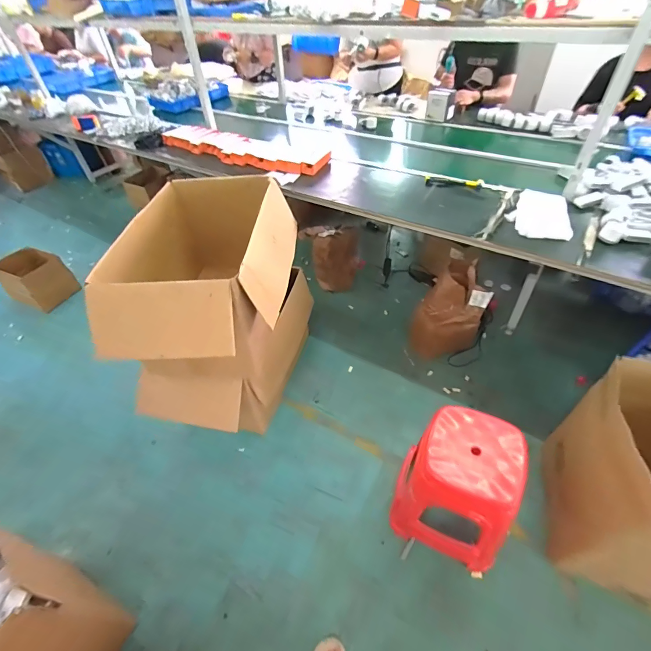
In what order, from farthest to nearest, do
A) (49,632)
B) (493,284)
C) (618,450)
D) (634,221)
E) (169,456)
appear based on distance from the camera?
(493,284) > (169,456) > (634,221) > (618,450) > (49,632)

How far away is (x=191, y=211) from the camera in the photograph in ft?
5.101

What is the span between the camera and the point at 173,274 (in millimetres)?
1647

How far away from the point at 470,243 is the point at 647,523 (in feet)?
3.262

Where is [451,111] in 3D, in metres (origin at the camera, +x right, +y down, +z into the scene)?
(0.730, -1.235, 2.086)

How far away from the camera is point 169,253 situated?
62.31 inches

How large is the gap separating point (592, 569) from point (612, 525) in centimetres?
20.0

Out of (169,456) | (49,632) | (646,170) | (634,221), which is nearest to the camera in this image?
(49,632)

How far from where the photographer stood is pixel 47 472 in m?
1.490

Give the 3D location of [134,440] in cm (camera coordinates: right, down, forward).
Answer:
(-87.3, 52.3, 160.5)

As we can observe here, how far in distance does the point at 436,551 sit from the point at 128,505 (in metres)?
1.323

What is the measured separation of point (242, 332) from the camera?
1.153 metres

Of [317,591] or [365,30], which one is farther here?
[365,30]

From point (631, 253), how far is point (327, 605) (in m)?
1.551

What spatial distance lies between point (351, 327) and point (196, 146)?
1.334 metres

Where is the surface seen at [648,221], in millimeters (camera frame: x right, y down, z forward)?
(1096, -350, 1216)

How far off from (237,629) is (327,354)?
1188 millimetres

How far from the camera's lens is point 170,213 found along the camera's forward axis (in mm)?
1481

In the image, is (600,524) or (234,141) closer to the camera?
(600,524)

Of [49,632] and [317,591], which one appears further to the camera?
[317,591]

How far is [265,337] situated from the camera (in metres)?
1.483

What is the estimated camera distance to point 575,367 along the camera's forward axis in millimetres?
1762

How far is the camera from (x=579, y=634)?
1145mm
